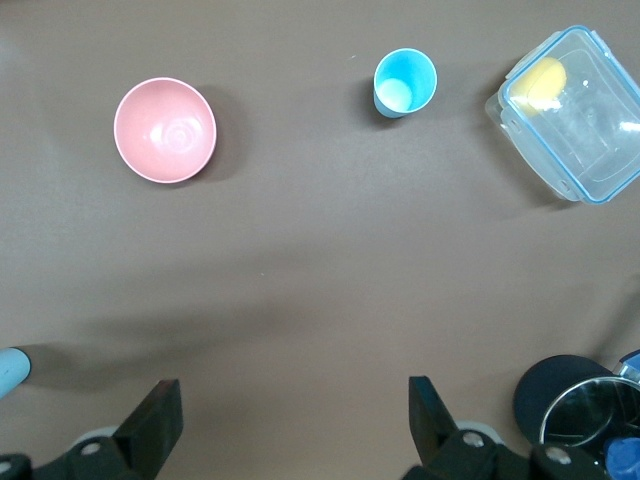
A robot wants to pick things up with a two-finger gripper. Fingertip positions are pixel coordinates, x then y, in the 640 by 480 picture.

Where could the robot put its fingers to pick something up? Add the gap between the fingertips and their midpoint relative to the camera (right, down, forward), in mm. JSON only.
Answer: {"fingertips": [[376, 116], [388, 99]], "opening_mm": 26, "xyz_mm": [79, -175, 505]}

